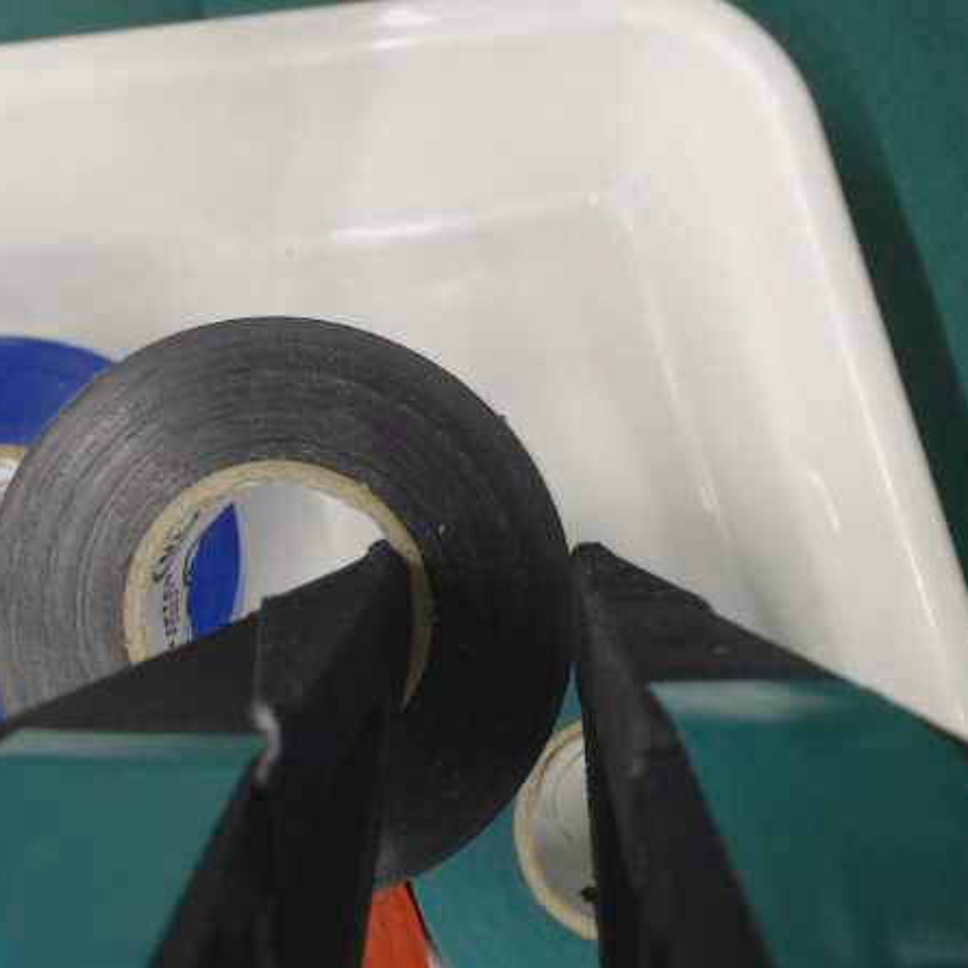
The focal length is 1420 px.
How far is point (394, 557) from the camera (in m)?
0.145
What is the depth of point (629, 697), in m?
0.108
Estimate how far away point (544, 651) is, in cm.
15.7
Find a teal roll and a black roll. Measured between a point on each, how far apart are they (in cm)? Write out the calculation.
Teal roll: pixel (499, 940), depth ≈ 22.1 cm
Black roll: pixel (340, 401), depth ≈ 15.4 cm
Offset in the image plane ≈ 7.9 cm
Depth offset = 22.1 - 15.4 = 6.7 cm
Total distance = √(offset in the image plane² + depth offset²) = √(7.9² + 6.7²) = 10.4 cm
